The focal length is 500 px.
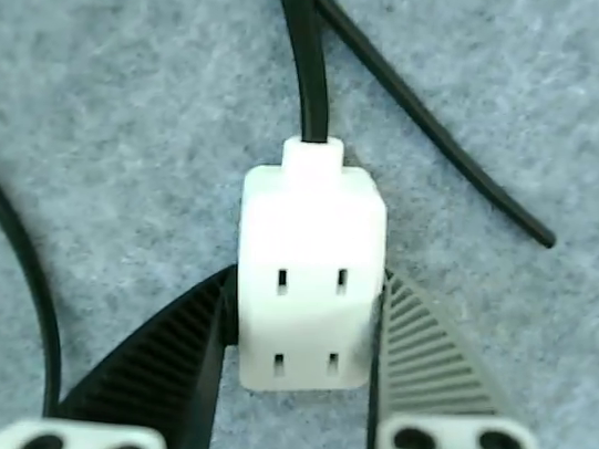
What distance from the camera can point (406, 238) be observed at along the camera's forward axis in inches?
4.78

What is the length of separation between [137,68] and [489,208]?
8.5 cm

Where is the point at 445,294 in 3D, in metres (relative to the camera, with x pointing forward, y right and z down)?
(0.131, 0.038, 0.018)

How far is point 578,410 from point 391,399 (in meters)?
0.105

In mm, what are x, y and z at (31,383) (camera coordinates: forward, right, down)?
(128, -69, 41)

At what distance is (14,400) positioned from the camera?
130 millimetres

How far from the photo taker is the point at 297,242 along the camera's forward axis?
0.100m

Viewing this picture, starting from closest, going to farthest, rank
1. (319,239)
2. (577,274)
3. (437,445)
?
(437,445)
(319,239)
(577,274)

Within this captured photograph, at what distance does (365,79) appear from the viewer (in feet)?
0.334

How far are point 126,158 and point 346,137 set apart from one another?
4.6cm

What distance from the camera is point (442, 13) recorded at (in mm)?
98

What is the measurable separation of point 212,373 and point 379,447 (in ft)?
0.133

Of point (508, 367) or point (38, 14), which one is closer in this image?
point (38, 14)

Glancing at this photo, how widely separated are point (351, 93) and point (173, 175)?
41mm

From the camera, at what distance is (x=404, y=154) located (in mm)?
111

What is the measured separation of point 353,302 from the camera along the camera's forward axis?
108mm

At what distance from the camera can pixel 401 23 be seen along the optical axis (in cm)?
9.7

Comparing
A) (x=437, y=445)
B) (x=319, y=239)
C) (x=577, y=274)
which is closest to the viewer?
(x=437, y=445)

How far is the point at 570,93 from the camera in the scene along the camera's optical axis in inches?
4.30

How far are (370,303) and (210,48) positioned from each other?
2.44 inches

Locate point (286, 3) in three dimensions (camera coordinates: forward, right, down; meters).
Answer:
(0.087, -0.002, -0.039)

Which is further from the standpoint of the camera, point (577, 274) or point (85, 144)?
point (577, 274)

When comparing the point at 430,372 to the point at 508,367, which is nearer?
the point at 430,372
